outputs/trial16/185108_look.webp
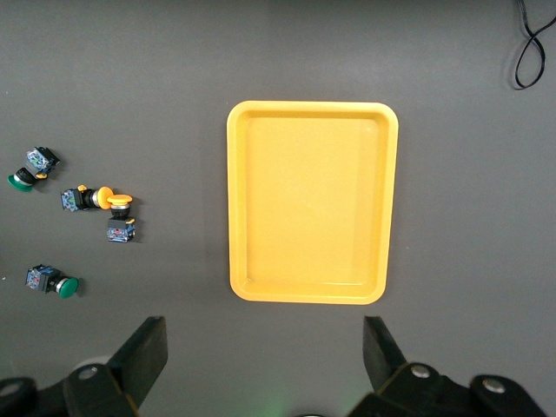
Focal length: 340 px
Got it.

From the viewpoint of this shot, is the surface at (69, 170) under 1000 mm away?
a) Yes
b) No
a) Yes
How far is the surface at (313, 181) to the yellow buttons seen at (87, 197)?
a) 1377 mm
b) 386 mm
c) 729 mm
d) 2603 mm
b) 386 mm
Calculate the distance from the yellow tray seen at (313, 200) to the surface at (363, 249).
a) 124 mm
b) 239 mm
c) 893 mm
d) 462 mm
a) 124 mm
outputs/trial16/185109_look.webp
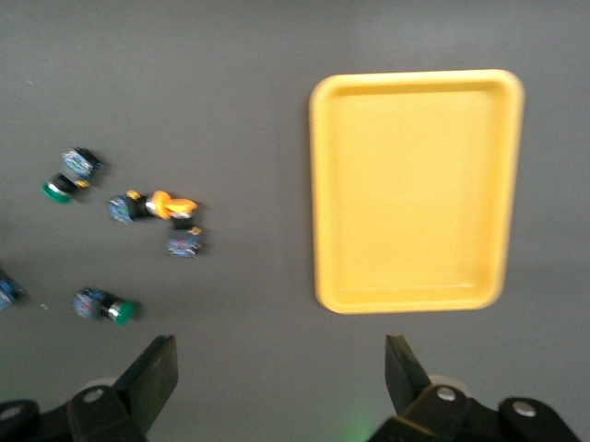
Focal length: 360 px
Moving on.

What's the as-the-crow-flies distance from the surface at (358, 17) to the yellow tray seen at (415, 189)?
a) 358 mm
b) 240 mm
b) 240 mm
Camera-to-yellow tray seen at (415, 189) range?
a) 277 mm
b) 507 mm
b) 507 mm
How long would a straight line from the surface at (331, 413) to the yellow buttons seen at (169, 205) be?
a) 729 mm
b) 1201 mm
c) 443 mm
c) 443 mm
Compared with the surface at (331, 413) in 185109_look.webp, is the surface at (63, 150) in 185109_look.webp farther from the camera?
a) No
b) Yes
a) No
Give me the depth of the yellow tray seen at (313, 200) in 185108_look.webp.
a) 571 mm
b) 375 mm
a) 571 mm
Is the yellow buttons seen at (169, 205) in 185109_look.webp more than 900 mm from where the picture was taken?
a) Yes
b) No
b) No
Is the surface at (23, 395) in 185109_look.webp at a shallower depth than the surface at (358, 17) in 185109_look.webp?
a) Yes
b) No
b) No
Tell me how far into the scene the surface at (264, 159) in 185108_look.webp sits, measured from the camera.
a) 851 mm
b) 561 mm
b) 561 mm
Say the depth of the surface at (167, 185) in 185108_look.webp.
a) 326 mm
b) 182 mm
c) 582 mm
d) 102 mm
c) 582 mm
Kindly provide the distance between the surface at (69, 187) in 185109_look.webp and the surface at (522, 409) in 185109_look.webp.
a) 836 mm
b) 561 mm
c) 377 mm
b) 561 mm
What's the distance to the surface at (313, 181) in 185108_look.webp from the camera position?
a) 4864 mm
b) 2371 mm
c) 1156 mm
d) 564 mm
d) 564 mm
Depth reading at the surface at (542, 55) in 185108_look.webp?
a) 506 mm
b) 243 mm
a) 506 mm
